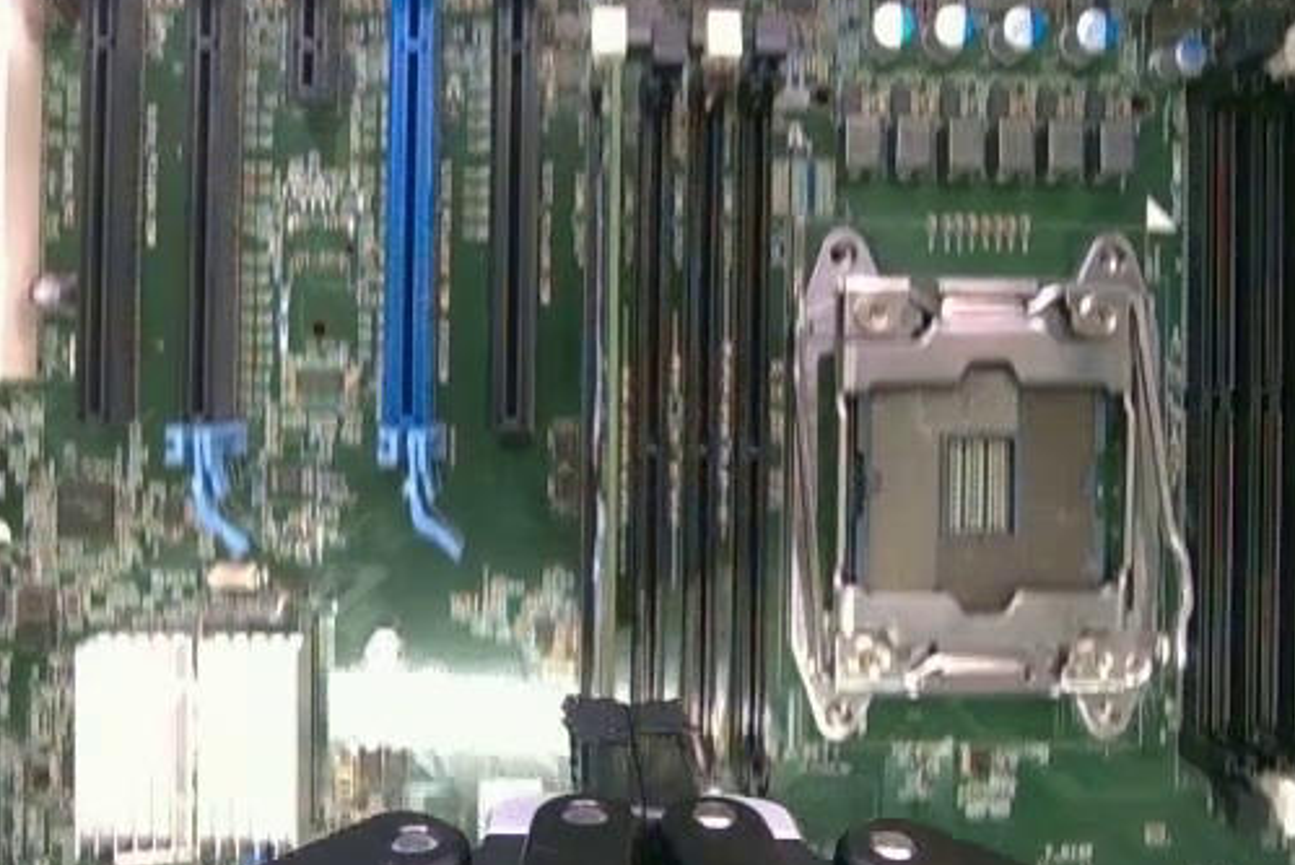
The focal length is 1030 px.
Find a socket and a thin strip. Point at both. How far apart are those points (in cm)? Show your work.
Socket: pixel (982, 471), depth ≈ 20.8 cm
Thin strip: pixel (598, 370), depth ≈ 20.9 cm
Gap in the image plane ≈ 8.1 cm
Depth gap = 20.9 - 20.8 = 0.1 cm
Total distance = √(gap in the image plane² + depth gap²) = √(8.1² + 0.1²) = 8.1 cm
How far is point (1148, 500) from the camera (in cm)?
20.8
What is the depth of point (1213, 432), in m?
0.209
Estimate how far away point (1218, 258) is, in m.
0.209
